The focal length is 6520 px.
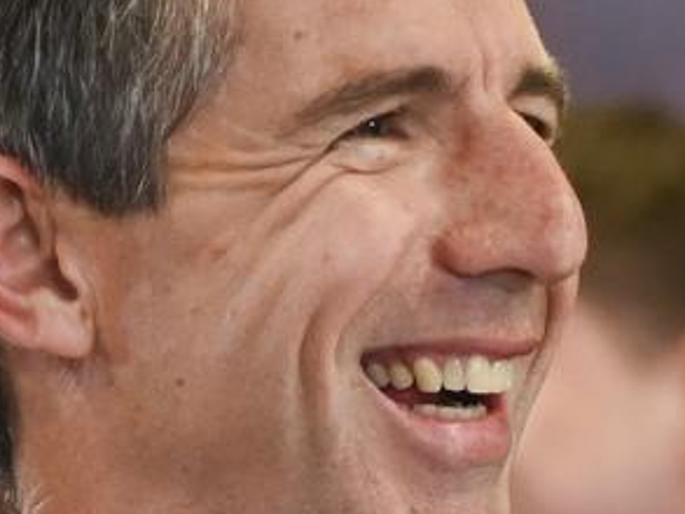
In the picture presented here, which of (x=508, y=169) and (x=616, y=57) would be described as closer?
(x=508, y=169)

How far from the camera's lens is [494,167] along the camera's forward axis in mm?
3590

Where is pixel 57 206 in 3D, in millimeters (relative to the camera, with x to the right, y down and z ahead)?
(-163, -29, 3718)

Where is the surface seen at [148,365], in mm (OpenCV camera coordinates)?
(-109, 61, 3650)

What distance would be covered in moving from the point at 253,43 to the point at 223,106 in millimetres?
46

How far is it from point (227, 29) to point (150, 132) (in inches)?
2.9

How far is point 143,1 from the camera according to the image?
3654 mm

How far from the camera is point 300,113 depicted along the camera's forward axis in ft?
11.9

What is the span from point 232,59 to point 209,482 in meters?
0.24

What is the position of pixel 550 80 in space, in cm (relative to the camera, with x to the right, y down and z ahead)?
(12, -10, 375)

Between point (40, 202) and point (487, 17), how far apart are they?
280 millimetres

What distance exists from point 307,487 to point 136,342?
16 centimetres

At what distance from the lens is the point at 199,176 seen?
143 inches

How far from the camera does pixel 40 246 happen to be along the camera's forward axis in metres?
3.75

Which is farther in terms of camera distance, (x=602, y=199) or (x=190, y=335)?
(x=602, y=199)

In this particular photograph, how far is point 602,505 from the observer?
6297 mm

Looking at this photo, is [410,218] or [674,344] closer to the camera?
[410,218]

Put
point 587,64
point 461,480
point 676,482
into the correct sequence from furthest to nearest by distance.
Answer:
point 587,64, point 676,482, point 461,480

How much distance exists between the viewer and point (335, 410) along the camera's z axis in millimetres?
3541

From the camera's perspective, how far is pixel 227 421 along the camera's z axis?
11.8ft

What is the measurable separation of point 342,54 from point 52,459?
36 centimetres

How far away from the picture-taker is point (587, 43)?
29.0ft

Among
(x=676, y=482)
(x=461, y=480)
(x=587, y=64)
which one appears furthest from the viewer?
(x=587, y=64)
